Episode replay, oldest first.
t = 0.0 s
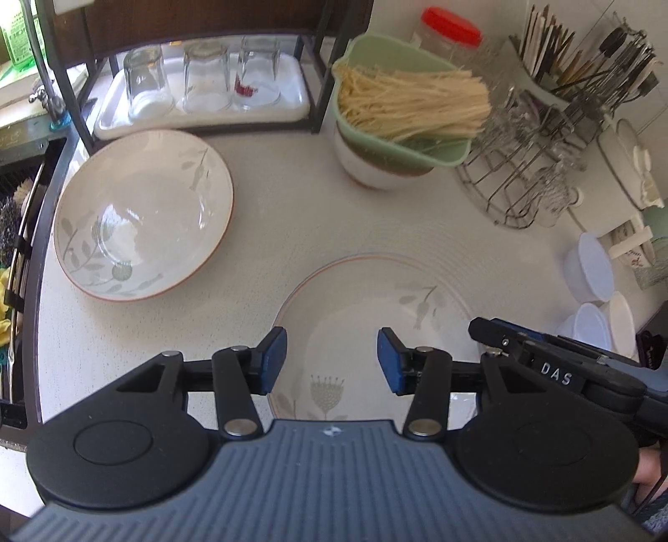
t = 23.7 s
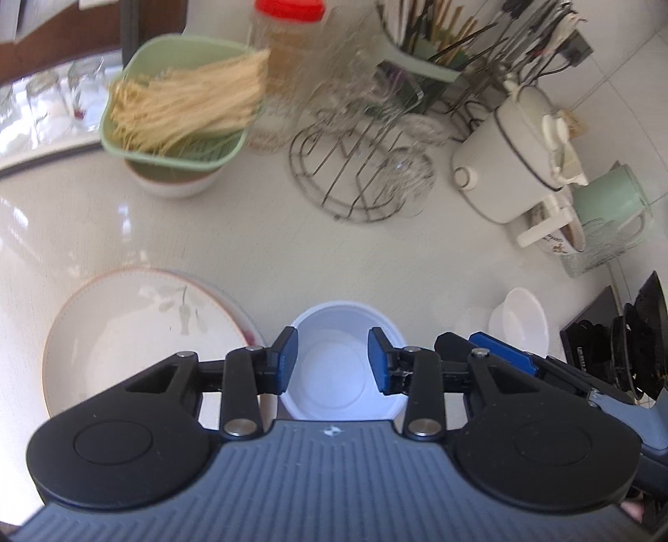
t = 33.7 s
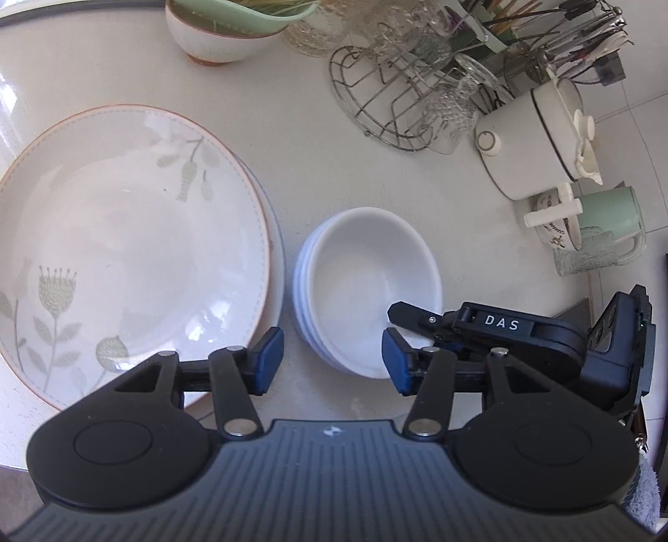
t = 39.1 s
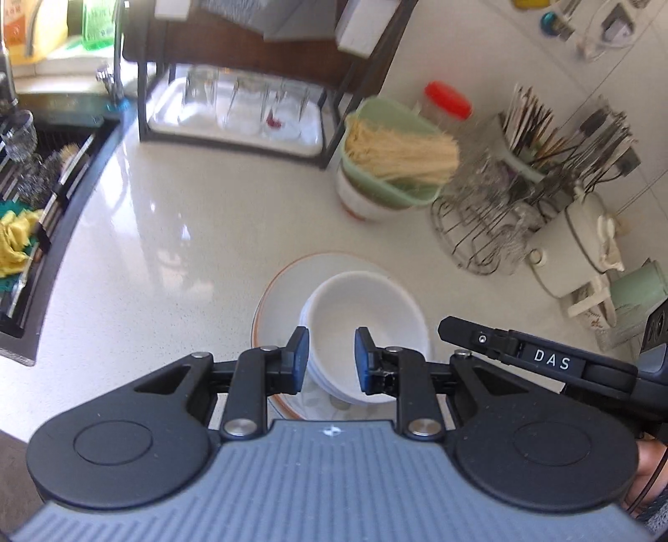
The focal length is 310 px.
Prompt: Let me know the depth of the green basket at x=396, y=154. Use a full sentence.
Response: The image puts the green basket at x=396, y=154 at a depth of 36.3 cm.

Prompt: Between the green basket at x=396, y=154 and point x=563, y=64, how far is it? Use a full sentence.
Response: The straight-line distance between point x=563, y=64 and the green basket at x=396, y=154 is 48.5 cm.

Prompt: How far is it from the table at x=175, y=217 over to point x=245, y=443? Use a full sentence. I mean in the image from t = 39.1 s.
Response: The distance of the table at x=175, y=217 from point x=245, y=443 is about 34.2 cm.

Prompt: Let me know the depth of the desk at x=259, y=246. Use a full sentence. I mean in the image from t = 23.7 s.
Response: The desk at x=259, y=246 has a depth from the camera of 32.3 cm.

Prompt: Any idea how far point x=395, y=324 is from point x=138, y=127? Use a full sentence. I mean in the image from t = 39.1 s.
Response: In the real scene, point x=395, y=324 and point x=138, y=127 are separated by 45.5 cm, point to point.

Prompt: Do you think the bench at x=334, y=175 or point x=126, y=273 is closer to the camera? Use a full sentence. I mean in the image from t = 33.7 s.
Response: Of the bench at x=334, y=175 and point x=126, y=273, the lower depth value goes to point x=126, y=273.

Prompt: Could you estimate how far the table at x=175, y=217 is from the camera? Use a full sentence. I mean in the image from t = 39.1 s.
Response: The depth of the table at x=175, y=217 is 33.6 cm.

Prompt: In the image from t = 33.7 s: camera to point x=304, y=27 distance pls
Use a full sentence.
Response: From the lens, point x=304, y=27 is about 27.0 cm away.

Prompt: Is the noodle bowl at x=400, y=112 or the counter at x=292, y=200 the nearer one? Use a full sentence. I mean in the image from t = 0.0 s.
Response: Between the noodle bowl at x=400, y=112 and the counter at x=292, y=200, the one more in the foreground is the noodle bowl.

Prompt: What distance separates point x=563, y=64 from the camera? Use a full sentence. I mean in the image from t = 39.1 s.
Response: Relative to the camera, point x=563, y=64 sits at a depth of 41.2 cm.

